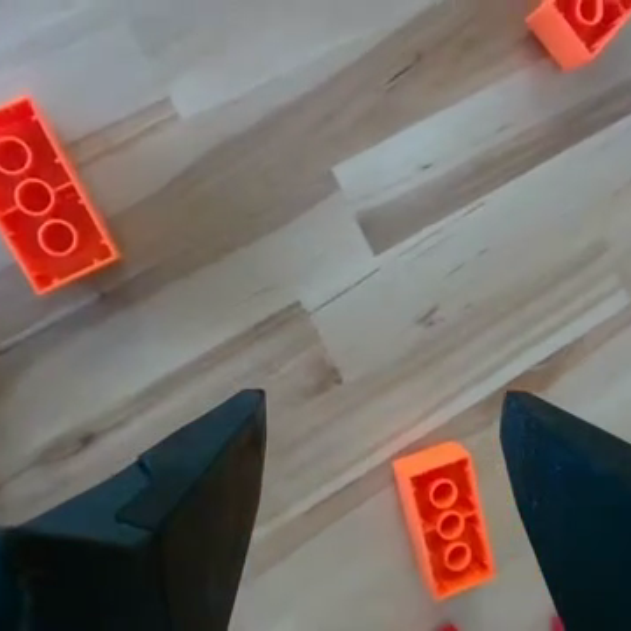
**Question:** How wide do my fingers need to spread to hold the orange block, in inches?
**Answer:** About 1.5 inches.

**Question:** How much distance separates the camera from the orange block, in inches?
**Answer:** About 10.2 inches.

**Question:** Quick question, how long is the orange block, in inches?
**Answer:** About 2.7 inches.

